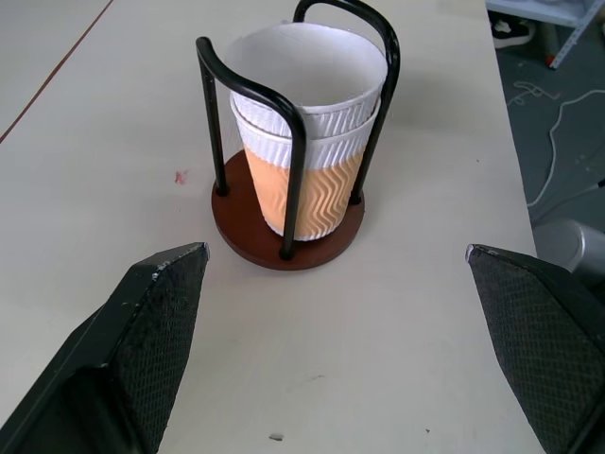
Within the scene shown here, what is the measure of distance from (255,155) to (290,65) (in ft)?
0.169

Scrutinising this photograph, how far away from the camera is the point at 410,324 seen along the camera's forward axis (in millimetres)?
217

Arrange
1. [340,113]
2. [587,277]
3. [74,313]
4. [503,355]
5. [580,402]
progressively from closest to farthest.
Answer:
[580,402] → [503,355] → [340,113] → [74,313] → [587,277]

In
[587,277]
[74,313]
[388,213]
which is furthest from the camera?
[587,277]

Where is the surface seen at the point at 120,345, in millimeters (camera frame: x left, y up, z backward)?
(29, -19, -59)

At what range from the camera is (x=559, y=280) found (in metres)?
0.073

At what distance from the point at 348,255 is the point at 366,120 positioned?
0.317 feet

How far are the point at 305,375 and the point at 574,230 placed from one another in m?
0.342

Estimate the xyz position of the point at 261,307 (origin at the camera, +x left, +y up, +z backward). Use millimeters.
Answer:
(24, -46, -215)

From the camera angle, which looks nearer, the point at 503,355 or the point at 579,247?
the point at 503,355

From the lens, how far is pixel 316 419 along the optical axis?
18.8cm

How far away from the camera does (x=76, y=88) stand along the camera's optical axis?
289mm

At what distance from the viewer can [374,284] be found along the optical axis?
0.228 m

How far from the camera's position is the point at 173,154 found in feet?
0.869

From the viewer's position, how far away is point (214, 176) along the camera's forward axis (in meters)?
0.259

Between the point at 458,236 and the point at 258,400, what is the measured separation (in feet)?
0.537

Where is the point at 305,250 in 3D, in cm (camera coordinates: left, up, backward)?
(-0.2, -1.3, -22.7)

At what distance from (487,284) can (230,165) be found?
197 millimetres

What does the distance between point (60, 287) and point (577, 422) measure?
23.6 centimetres

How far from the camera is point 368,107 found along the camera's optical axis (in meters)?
0.159

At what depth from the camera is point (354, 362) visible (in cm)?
20.4

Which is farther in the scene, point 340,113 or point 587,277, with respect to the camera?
point 587,277

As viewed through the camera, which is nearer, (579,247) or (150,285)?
(150,285)
